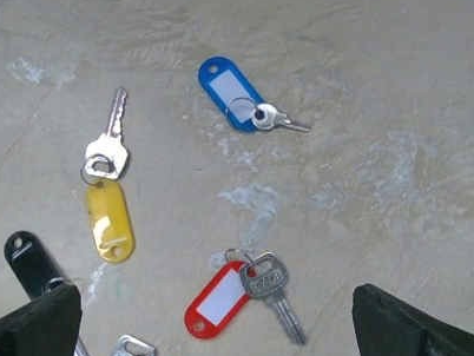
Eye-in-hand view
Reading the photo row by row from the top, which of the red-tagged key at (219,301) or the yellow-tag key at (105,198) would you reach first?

the yellow-tag key

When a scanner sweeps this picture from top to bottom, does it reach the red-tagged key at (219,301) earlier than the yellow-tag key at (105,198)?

no

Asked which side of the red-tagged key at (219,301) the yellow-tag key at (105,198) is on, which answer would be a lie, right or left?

right

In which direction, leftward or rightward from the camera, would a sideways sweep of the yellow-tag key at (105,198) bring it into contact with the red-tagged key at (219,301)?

rightward

